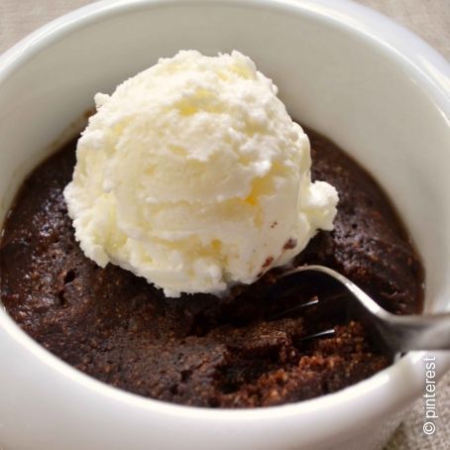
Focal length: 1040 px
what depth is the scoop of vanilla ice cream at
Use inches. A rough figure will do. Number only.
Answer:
8
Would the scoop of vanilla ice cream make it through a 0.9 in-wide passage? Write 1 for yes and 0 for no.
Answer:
0
